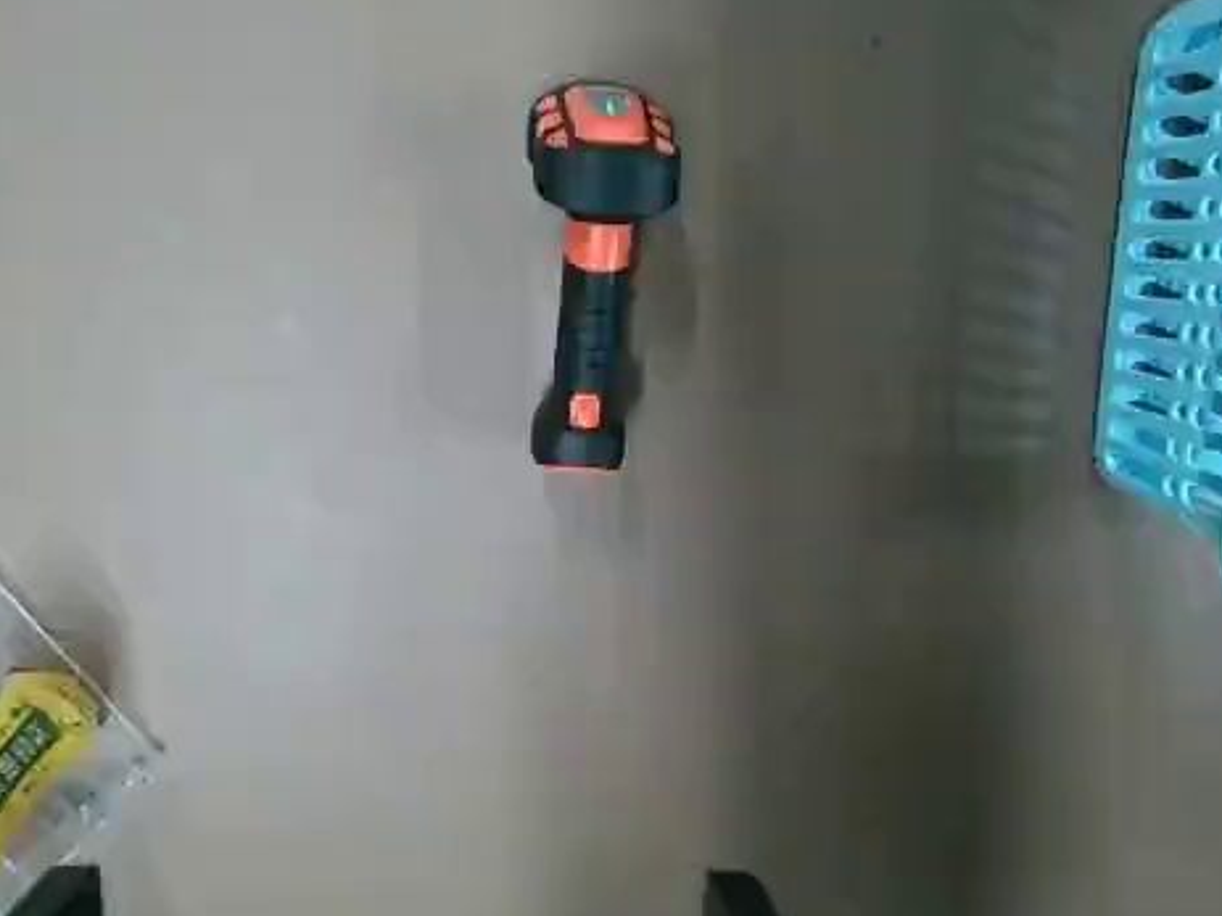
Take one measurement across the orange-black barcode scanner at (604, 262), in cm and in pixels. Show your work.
True size ~ 19.6 cm
Endpoints: (604, 83), (604, 468)
Size in pixels = 468 - 83 = 385 px
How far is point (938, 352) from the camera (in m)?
0.57
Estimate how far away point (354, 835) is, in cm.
67.1
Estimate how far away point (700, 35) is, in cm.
53.0
